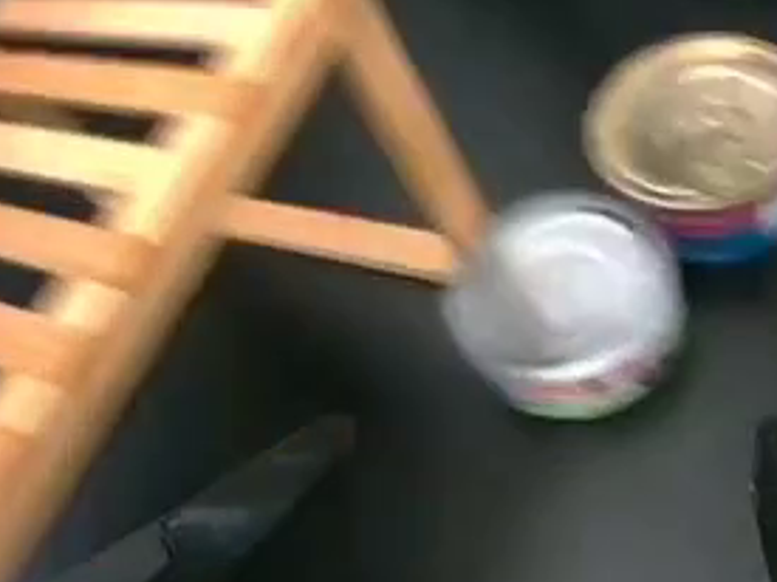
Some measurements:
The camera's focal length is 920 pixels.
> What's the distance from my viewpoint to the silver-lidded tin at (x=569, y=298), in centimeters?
Approx. 33.8 cm.
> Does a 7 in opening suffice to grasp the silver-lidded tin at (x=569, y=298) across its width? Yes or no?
Yes.
